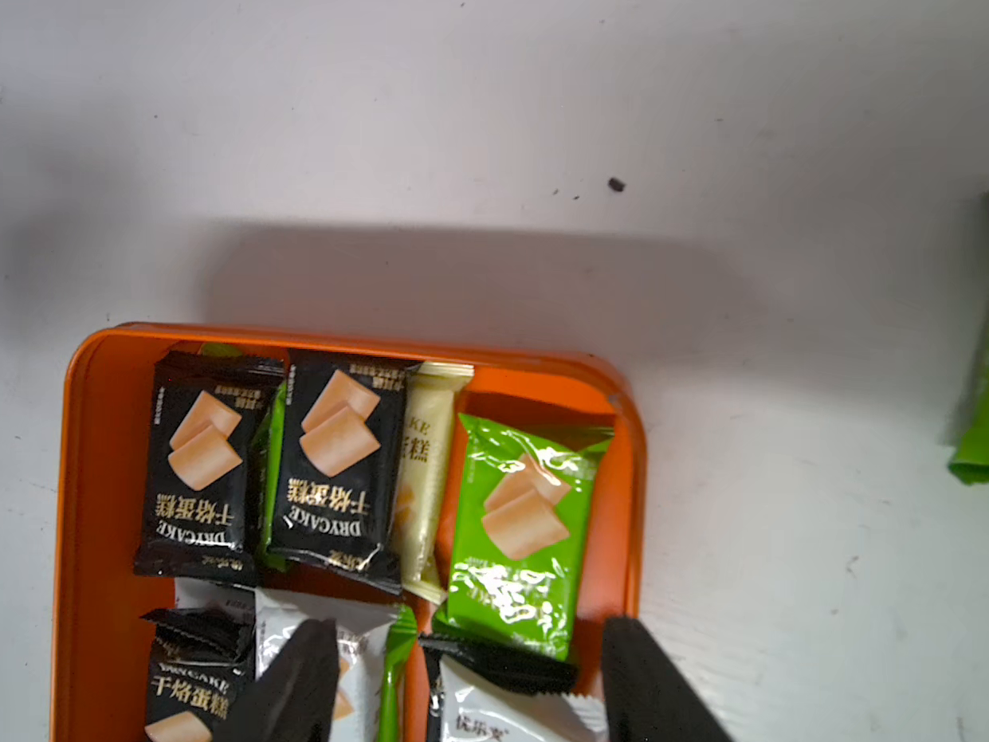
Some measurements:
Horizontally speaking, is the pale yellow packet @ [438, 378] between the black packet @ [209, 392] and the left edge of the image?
No
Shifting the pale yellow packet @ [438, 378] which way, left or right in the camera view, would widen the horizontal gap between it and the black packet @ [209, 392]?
Right
